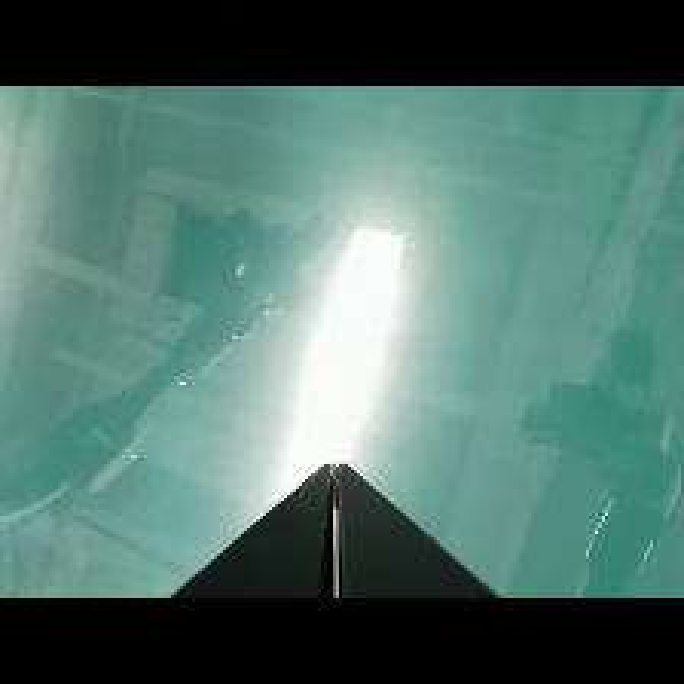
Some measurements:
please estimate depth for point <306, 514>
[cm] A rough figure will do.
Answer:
approx. 14cm
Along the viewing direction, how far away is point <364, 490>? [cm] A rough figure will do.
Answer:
approx. 15cm
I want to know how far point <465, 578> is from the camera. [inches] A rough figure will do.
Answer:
approx. 4in
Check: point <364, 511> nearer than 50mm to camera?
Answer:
nope
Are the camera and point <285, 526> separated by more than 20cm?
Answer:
nope
